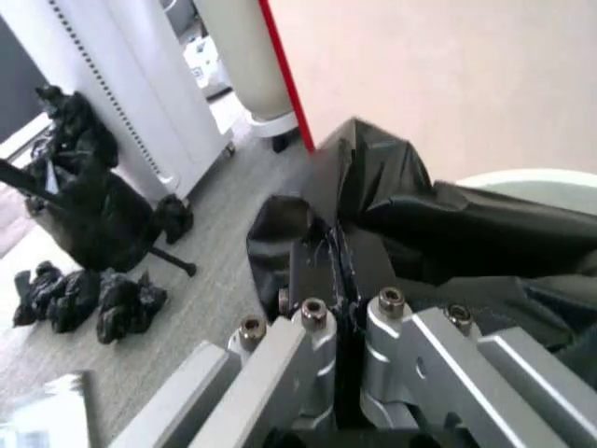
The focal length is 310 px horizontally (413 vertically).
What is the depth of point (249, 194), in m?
1.060
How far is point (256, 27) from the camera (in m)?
0.905
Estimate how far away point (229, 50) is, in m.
0.983
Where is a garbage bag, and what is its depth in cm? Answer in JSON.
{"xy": [173, 217], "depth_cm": 105.4}
